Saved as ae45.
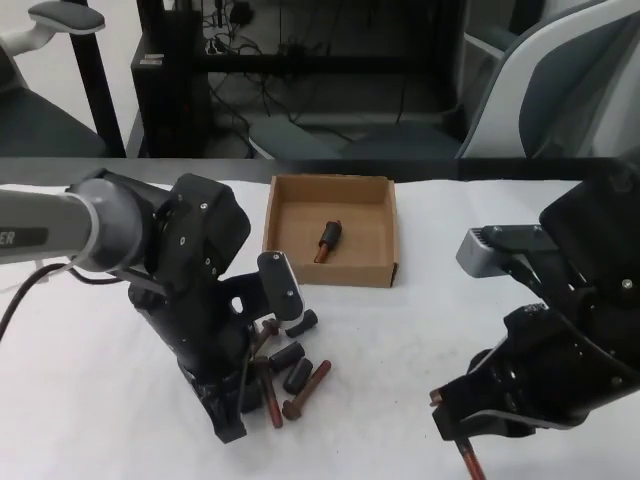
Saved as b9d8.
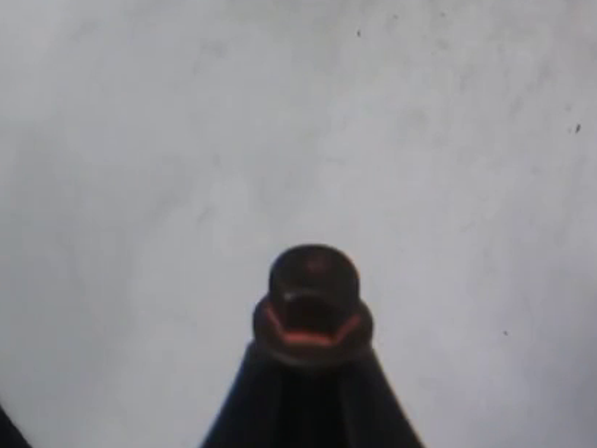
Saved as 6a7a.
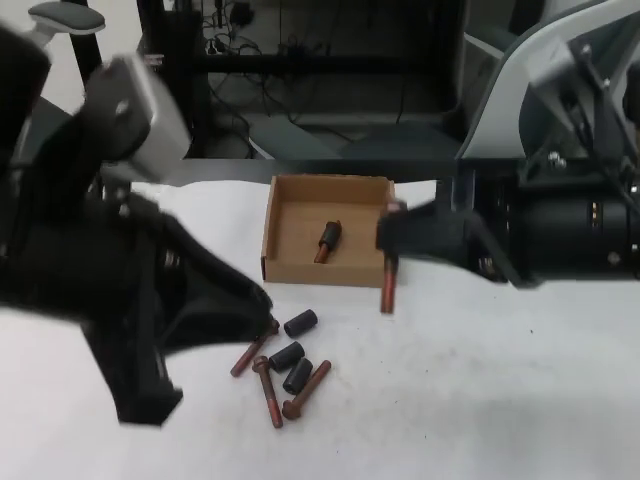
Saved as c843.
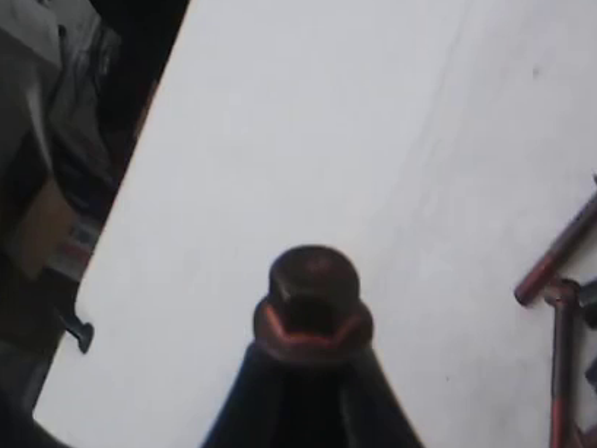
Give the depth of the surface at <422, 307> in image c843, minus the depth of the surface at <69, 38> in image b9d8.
0.114 meters
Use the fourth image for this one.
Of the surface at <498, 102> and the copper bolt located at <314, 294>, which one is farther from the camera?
the surface at <498, 102>
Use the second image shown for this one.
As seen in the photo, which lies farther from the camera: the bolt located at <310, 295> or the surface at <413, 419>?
the surface at <413, 419>
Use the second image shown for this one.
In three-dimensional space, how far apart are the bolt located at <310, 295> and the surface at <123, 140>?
0.202 meters
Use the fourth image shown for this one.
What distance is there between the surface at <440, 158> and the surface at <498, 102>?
0.047 meters
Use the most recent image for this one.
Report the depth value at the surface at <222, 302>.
0.526 meters
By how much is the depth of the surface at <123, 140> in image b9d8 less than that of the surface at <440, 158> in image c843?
0.149 meters
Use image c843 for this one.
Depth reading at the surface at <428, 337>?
0.395 meters
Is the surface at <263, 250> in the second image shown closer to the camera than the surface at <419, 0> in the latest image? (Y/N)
Y
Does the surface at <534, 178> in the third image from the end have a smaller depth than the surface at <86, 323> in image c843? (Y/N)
Y
